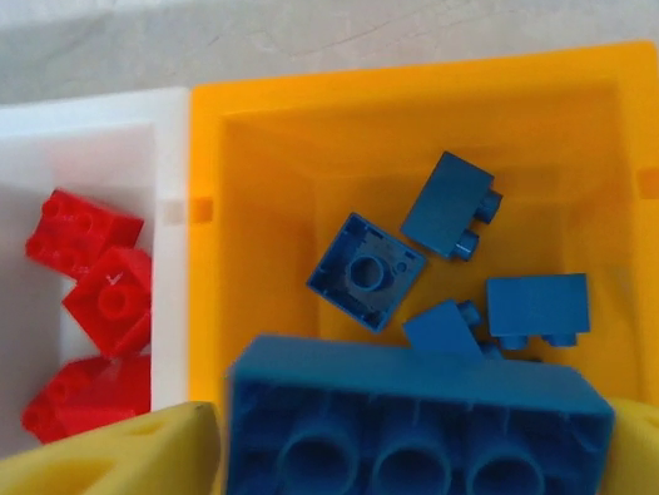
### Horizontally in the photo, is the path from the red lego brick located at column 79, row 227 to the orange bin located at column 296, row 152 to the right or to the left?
right

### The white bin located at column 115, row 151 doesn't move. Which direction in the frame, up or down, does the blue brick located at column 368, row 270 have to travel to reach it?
up

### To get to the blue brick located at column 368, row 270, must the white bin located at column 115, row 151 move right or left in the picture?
right

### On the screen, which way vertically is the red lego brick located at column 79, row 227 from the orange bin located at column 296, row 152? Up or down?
down

